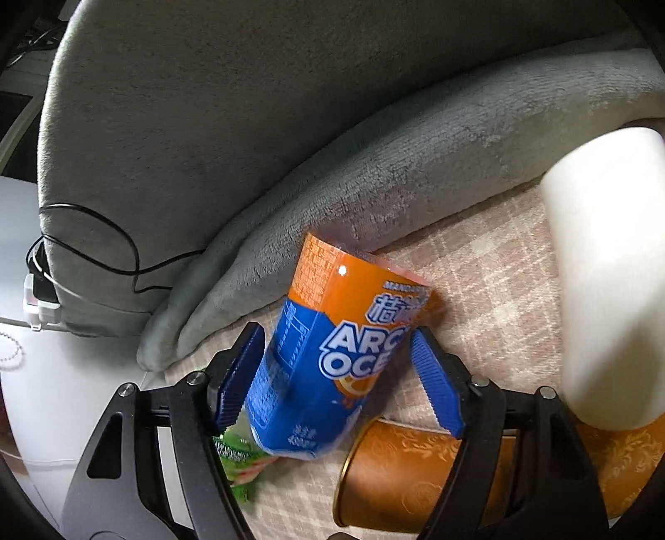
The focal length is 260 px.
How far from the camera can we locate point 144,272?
147 millimetres

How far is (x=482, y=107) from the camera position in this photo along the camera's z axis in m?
0.074

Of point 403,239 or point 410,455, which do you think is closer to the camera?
point 410,455

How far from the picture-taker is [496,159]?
0.264 ft

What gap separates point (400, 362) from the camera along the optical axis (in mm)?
137

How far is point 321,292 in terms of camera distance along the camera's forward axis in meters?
0.092

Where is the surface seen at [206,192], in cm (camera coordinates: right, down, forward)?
(-6.4, -3.5, 11.3)

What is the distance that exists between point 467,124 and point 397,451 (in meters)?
0.137

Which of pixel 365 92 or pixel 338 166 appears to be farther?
pixel 338 166

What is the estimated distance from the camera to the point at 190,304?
0.196m

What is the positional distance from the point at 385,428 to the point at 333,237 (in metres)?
0.095

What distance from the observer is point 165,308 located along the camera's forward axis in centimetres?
23.1

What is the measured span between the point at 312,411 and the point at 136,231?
13.2 centimetres

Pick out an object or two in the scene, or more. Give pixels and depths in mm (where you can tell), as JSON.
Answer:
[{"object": "green-labelled cup", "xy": [239, 457]}, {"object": "orange-brown patterned cup", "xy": [395, 478], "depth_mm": 78}, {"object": "white cup", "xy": [607, 291]}, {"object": "blue-and-orange cup", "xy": [333, 366], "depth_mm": 92}, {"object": "grey rolled blanket", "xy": [374, 166], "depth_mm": 101}]

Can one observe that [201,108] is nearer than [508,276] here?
Yes

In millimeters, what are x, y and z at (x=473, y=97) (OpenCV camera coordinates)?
(56, -67, 76)

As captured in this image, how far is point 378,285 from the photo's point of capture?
3.38 inches

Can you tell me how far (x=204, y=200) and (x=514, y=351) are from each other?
178 millimetres
